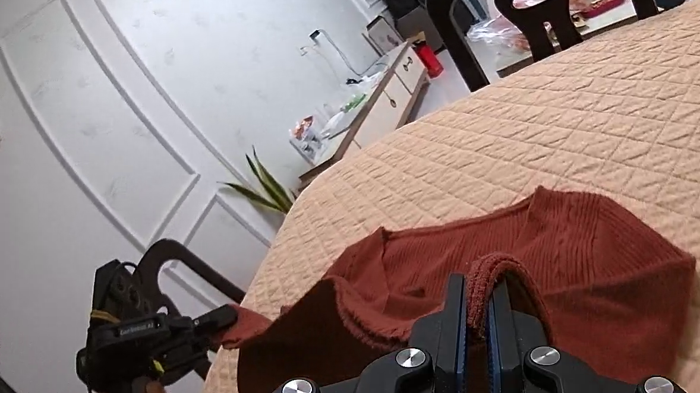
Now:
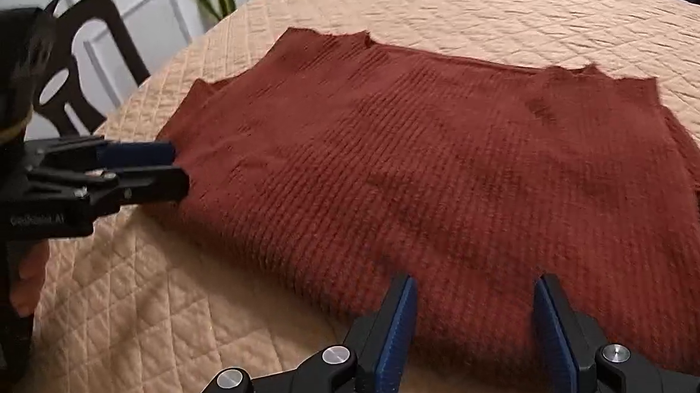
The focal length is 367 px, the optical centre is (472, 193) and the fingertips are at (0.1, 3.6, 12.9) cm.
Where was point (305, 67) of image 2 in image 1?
[353, 276]
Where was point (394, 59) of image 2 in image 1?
[408, 246]
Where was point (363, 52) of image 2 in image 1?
[386, 247]
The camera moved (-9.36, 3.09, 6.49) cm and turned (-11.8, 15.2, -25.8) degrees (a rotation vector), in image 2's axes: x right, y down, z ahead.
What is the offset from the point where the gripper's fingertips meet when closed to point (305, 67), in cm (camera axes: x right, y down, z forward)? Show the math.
Match in image 1: (353, 276)
Lens distortion: too large to triangulate
Depth by eye ≈ 25.1 cm
Right of the camera ≈ -13.0 cm
Down from the camera ≈ -9.8 cm
Offset = (right, down, depth) − fingertips = (-13.0, -9.8, 25.1) − (0.1, 3.6, 12.9) = (-13.1, -13.4, 12.2) cm
Between the fingers? no
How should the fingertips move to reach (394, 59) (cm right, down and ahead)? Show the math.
Match in image 1: (408, 246)
Lens distortion: small
With the camera's turn undone = (408, 246) rotated by (11.8, -15.2, 25.8) degrees = (302, 114)
Disparity in x = 302 − 394 = -92 px
Pixels from centre = 302 − 472 = -170 px
Depth = (focal length × move right − pixels from centre × move ahead) / disparity = (367 × (-9.36) − (-170) × 6.49) / (-92) = (-3435.12 − (-1103.3)) / (-92) = -2331.82 / (-92) = 25.3 cm
Right of the camera ≈ -5.7 cm
Down from the camera ≈ -9.9 cm
Offset = (right, down, depth) − fingertips = (-5.7, -9.9, 25.3) − (0.1, 3.6, 12.9) = (-5.8, -13.5, 12.4) cm
Between the fingers? no
